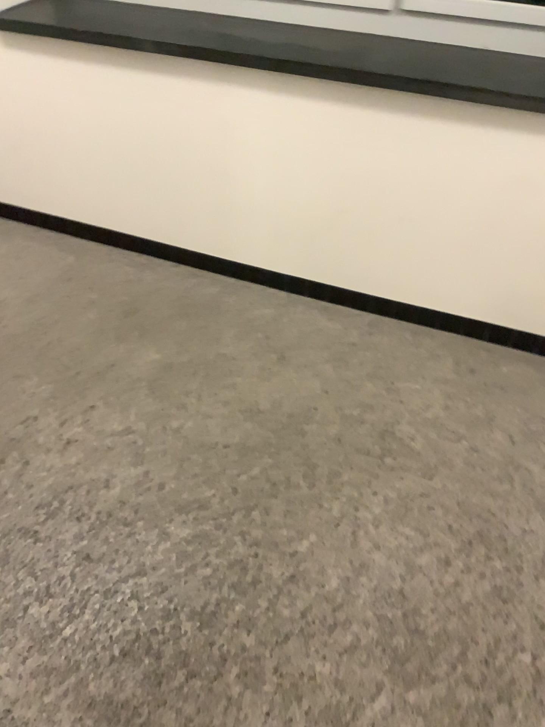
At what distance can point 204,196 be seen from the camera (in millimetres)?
2609

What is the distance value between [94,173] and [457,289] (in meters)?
1.69

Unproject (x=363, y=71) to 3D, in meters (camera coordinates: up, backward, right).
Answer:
(1.01, -2.14, 0.33)

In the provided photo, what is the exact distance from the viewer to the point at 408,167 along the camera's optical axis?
219cm

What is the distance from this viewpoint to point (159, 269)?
293 centimetres

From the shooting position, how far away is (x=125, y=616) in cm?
170

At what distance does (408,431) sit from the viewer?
221 centimetres

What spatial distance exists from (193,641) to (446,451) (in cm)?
106

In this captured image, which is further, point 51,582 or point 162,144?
point 162,144

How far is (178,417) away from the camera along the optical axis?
2250 millimetres

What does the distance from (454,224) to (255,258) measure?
882mm

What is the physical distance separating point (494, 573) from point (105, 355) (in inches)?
65.1

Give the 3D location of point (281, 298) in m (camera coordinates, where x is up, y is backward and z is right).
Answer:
(0.27, -2.79, 0.04)

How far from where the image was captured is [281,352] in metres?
2.53

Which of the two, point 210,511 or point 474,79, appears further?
point 474,79

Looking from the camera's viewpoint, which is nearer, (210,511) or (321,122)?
(210,511)

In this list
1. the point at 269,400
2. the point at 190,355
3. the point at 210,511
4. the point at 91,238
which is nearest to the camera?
the point at 210,511

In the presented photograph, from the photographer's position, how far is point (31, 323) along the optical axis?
2645 mm

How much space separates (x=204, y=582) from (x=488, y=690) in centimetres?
81

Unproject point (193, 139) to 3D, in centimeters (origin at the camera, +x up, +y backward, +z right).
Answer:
(88, -245, -32)

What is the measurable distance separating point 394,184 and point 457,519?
1.21 meters

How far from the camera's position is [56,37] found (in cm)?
249

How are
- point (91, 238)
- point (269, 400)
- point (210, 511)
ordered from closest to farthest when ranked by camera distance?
point (210, 511), point (269, 400), point (91, 238)
